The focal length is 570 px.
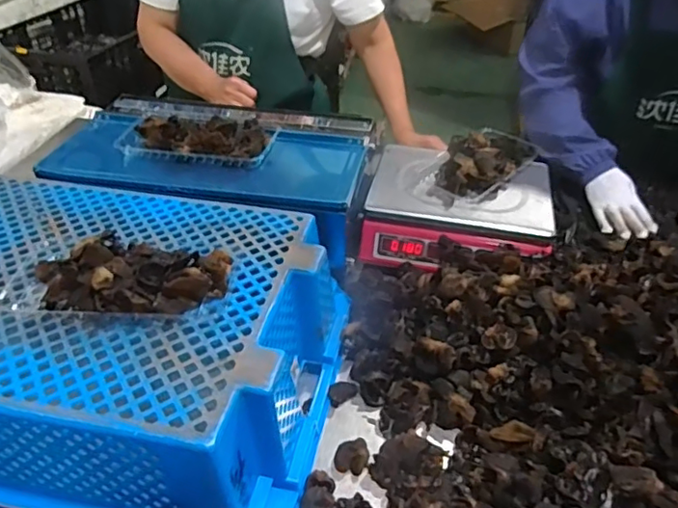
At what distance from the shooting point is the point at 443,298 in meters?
0.804

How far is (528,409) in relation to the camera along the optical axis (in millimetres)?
688

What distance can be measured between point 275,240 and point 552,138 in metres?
0.620

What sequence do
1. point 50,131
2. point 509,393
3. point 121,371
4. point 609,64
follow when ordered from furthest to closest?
point 50,131
point 609,64
point 509,393
point 121,371

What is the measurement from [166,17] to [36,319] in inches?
33.47

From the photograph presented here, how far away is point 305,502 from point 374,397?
0.160 metres

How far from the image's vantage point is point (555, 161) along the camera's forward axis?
107.7 centimetres

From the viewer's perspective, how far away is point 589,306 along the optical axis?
0.697 m

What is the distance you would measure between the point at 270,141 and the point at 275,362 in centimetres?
44.0

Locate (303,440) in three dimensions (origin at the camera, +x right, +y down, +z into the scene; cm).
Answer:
(-4.0, 21.1, 65.5)

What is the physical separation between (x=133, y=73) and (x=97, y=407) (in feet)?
4.402

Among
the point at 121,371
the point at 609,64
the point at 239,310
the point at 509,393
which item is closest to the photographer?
the point at 121,371

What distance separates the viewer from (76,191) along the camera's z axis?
818 millimetres

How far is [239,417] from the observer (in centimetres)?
54.3

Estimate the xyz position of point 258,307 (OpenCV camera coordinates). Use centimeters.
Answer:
(-8.8, 6.0, 63.5)

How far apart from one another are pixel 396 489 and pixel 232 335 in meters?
0.243

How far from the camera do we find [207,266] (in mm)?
651

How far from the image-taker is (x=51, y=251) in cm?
71.3

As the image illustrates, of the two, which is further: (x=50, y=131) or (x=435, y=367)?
(x=50, y=131)

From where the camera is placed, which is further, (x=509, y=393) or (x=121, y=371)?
(x=509, y=393)

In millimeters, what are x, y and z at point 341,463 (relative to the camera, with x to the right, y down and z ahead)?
(4, 240, 662)

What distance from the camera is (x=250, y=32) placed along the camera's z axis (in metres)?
1.179
